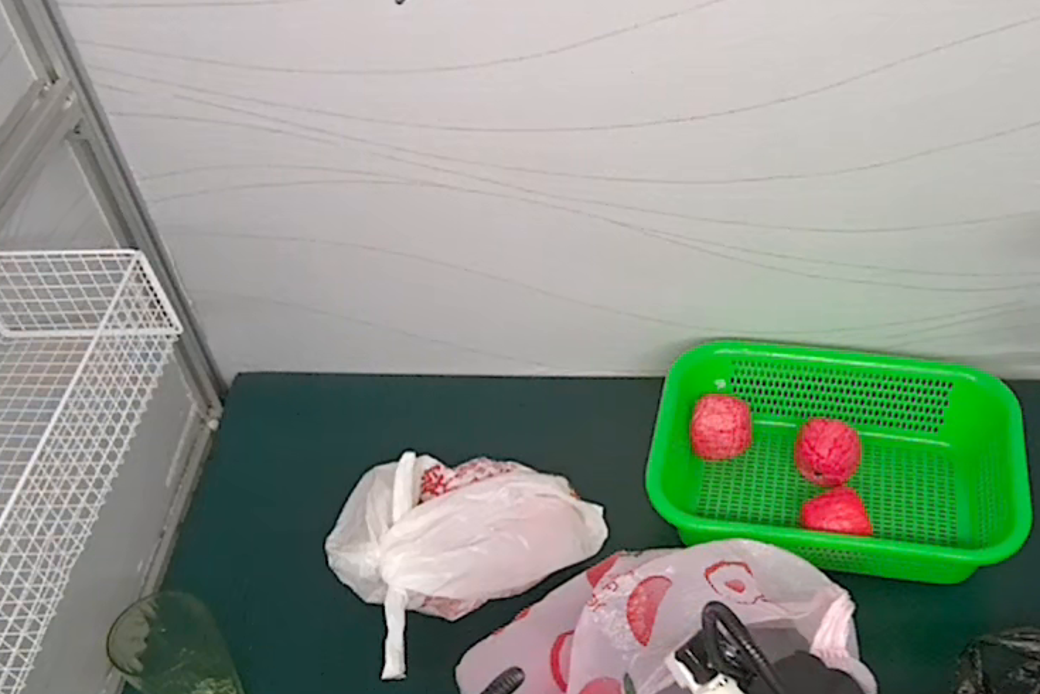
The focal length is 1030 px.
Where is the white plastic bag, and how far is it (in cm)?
(450, 543), 94.8 cm
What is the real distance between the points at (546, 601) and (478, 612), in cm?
11.8
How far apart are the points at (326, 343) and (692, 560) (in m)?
0.591
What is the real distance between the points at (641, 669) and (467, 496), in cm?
24.4
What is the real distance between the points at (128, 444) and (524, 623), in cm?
35.6
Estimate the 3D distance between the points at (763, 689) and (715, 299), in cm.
61.7
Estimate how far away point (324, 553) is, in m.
0.981
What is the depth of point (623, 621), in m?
0.861
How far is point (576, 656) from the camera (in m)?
0.841
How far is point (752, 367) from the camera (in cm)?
116.0
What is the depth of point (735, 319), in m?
1.212
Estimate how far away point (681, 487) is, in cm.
113.9
